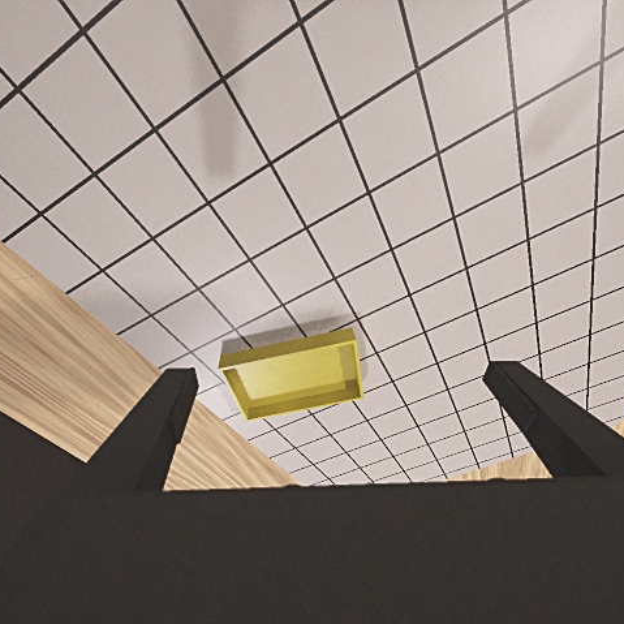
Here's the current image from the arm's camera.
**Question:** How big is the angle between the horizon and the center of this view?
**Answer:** 54 degrees

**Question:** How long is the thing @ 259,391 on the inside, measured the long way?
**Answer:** 66 mm

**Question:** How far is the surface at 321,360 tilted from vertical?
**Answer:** 90 degrees

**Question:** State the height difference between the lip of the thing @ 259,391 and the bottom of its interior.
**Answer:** 8 mm

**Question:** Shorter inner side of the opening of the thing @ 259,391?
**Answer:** 42 mm

